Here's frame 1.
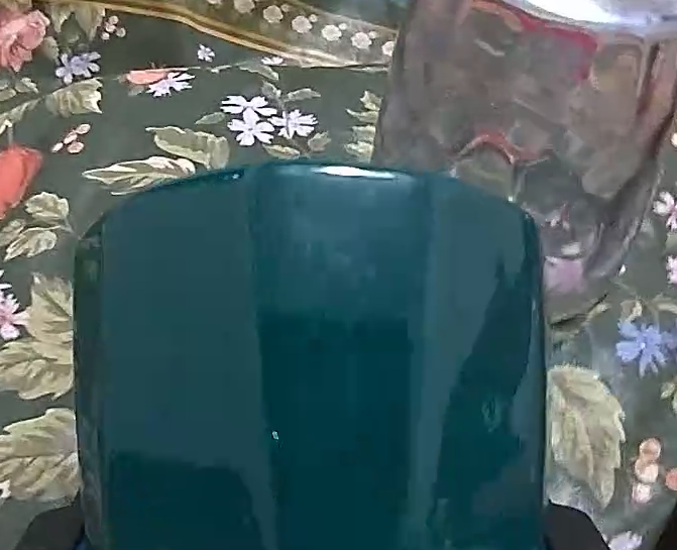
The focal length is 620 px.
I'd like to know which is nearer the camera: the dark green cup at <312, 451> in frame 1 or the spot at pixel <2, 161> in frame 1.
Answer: dark green cup at <312, 451> in frame 1
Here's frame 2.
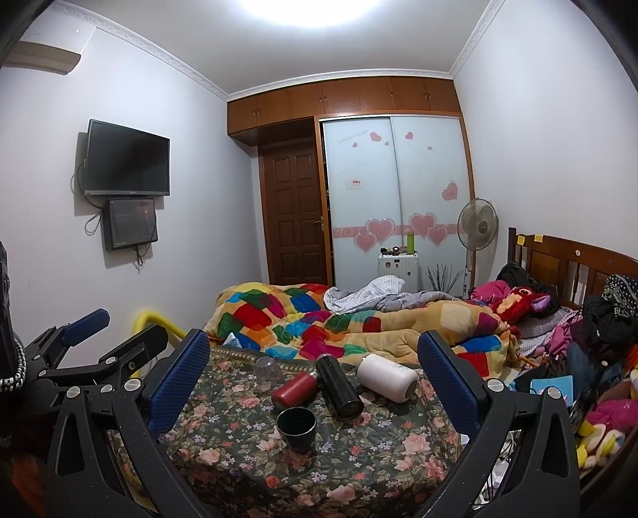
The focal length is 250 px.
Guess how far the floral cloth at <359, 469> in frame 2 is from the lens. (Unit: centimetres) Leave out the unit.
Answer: 31.6
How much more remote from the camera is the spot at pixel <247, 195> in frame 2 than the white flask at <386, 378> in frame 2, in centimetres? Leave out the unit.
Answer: 241.2
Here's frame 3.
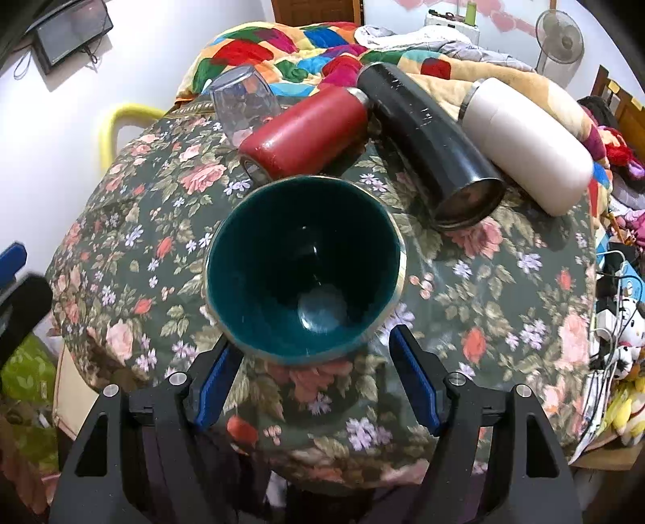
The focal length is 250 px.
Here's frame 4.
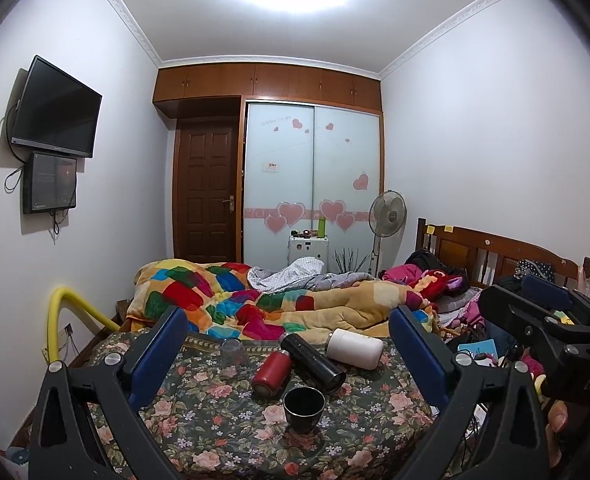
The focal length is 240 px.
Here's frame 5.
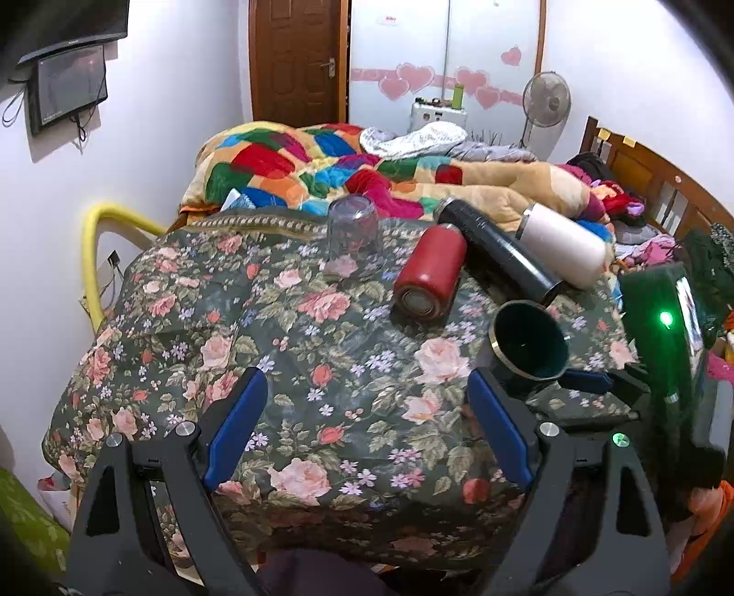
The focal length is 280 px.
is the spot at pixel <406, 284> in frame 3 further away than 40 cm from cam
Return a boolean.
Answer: False
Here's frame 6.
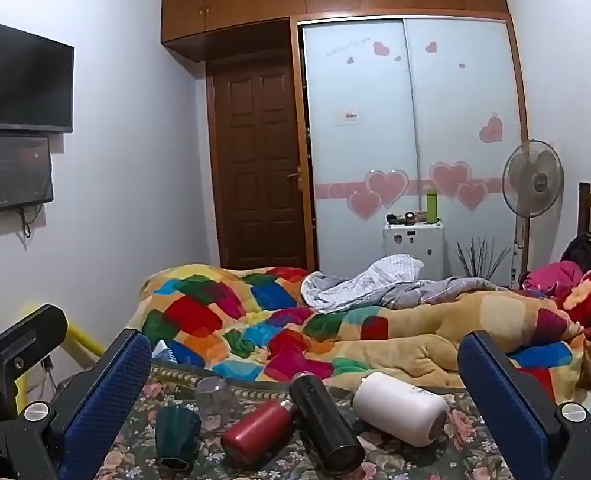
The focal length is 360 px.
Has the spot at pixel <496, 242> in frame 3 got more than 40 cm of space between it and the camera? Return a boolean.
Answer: False
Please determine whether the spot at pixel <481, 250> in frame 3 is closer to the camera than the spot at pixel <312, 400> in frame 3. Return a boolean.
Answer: False
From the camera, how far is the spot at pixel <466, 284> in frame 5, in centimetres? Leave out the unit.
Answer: 33.5
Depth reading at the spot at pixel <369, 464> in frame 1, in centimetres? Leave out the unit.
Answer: 6.3
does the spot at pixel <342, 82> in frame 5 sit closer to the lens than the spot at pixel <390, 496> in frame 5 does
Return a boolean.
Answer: False
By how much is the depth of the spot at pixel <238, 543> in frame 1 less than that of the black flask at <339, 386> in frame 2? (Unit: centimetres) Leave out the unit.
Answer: 42.8
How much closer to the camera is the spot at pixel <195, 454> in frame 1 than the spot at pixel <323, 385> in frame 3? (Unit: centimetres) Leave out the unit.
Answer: 7.7
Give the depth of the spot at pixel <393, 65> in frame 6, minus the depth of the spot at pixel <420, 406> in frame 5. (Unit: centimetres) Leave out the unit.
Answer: 188.7
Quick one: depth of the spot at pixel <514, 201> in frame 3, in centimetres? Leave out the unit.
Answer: 17.3
